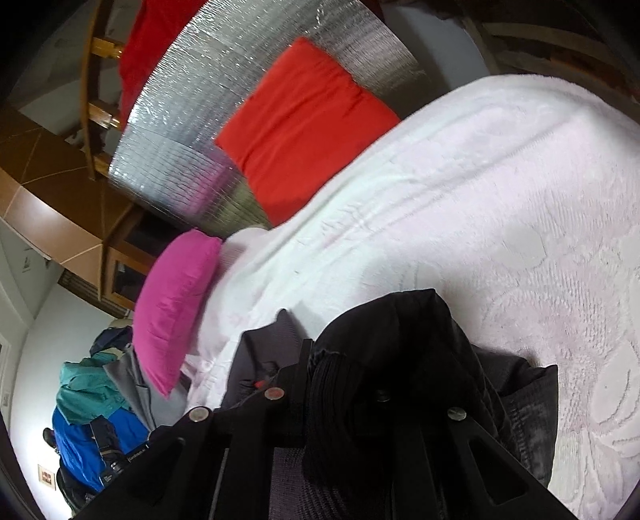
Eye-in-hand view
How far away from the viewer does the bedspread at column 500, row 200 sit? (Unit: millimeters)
161 mm.

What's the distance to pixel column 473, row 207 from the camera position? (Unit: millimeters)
181 mm.

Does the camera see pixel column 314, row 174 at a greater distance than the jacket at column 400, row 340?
Yes.

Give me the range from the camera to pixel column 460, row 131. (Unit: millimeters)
228 mm.

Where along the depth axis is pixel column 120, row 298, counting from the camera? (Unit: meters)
0.781 m.

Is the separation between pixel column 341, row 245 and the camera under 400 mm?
Yes.

